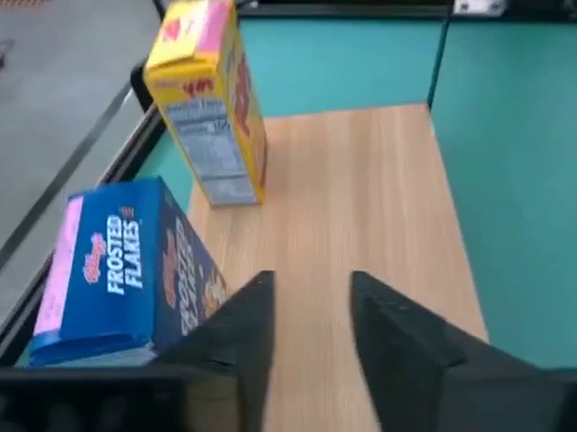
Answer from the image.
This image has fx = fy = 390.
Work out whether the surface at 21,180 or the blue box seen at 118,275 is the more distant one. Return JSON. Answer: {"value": "surface at 21,180"}
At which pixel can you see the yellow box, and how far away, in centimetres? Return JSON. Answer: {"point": [209, 102], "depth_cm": 22}
